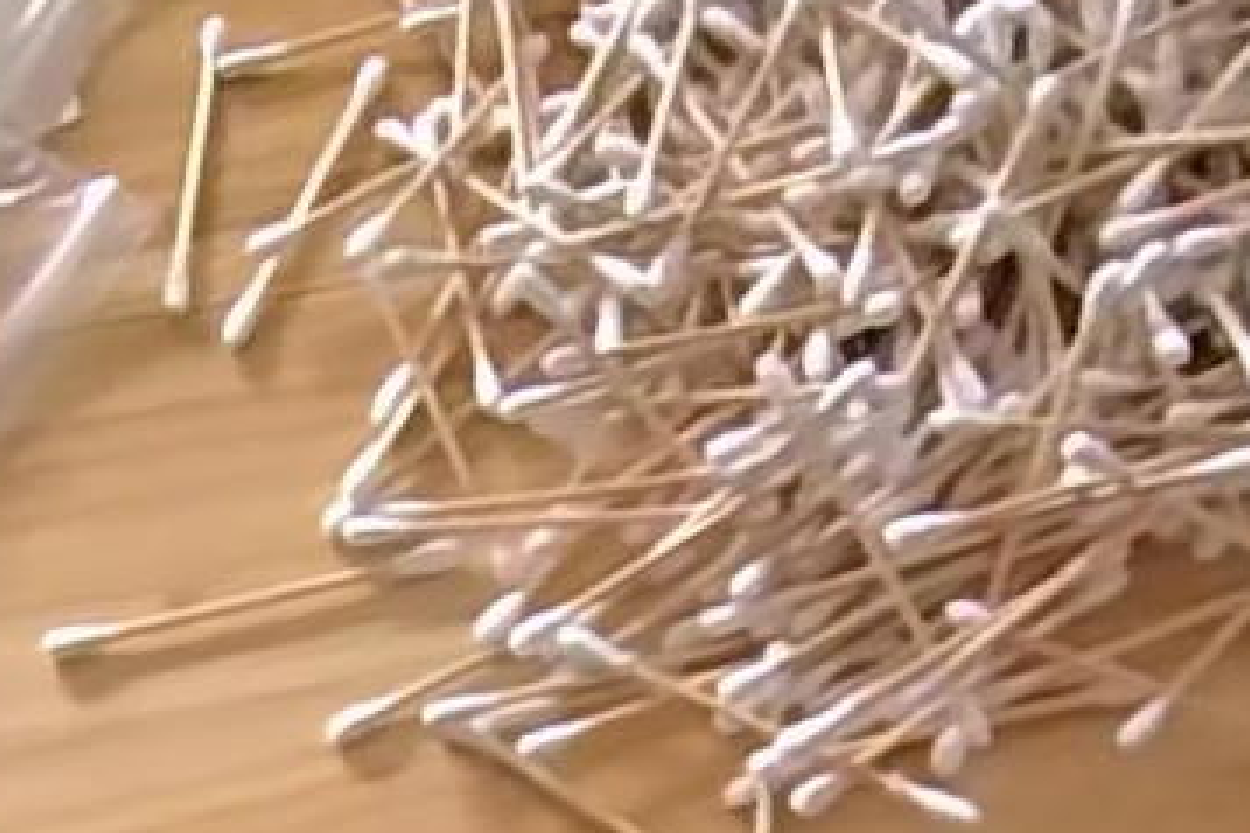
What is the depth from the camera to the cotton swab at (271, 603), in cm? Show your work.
Edge pixels: (40, 650), (448, 552)
Physical size parallel to the image plane: about 7.1 cm
Size in the image = sqrt((448 - 40)^2 + (650 - 552)^2) = 420 px
Focal length: about 2340 px
Depth = focal length * physical size / size in the image = 2340 * 7.1 / 420 = 39.6 cm
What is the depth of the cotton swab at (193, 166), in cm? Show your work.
Edge pixels: (218, 14), (176, 316)
Physical size parallel to the image plane: about 5.7 cm
Size in the image = sqrt((218 - 176)^2 + (316 - 14)^2) = 305 px
Depth = focal length * physical size / size in the image = 2340 * 5.7 / 305 = 43.7 cm
